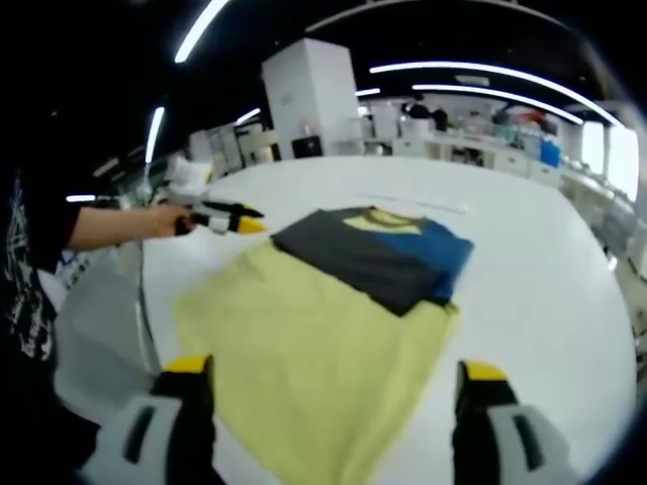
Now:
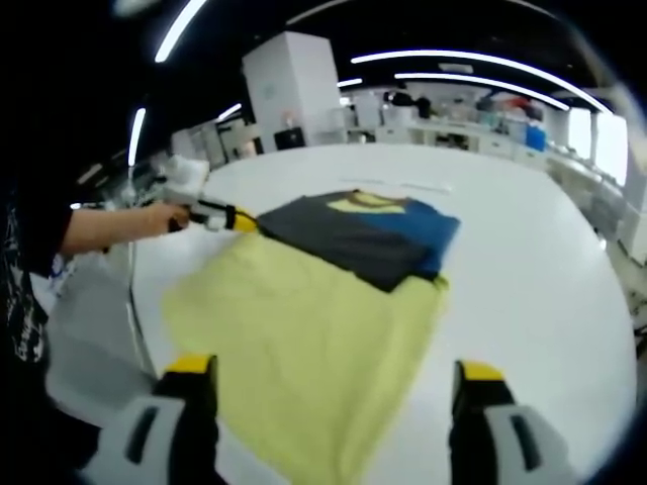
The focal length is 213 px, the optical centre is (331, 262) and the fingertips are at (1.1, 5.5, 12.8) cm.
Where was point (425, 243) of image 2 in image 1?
[439, 267]
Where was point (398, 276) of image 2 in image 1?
[411, 300]
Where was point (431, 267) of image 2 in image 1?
[443, 292]
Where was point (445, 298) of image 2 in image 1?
[455, 323]
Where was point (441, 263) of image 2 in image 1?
[453, 288]
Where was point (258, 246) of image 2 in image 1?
[271, 258]
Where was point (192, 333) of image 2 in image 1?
[201, 340]
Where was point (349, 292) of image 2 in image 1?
[361, 314]
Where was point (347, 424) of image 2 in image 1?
[351, 442]
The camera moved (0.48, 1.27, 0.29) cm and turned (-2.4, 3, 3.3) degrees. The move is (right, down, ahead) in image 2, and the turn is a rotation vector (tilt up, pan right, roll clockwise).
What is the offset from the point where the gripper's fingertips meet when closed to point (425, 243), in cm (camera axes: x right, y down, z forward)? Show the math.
In image 1: (439, 267)
Lens distortion: small
Without the rotation = (439, 267) rotated by (2.4, -3, -3.3) degrees = (425, 252)
Parallax in y = 252 - 243 = 9 px, too small to triangulate
Depth by eye ≈ 26.3 cm
Right of the camera ≈ 12.5 cm
Down from the camera ≈ -2.6 cm
From the fingertips = (right, down, depth) - fingertips = (12.5, -2.6, 26.3) - (1.1, 5.5, 12.8) = (11.4, -8.1, 13.5) cm
Between the fingers? no
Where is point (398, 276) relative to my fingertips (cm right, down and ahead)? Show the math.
In image 1: (411, 300)
Lens distortion: too large to triangulate
Depth by eye ≈ 22.7 cm
Right of the camera ≈ 7.5 cm
Down from the camera ≈ 1.6 cm
From the fingertips = (right, down, depth) - fingertips = (7.5, 1.6, 22.7) - (1.1, 5.5, 12.8) = (6.4, -3.9, 9.9) cm
Between the fingers? no
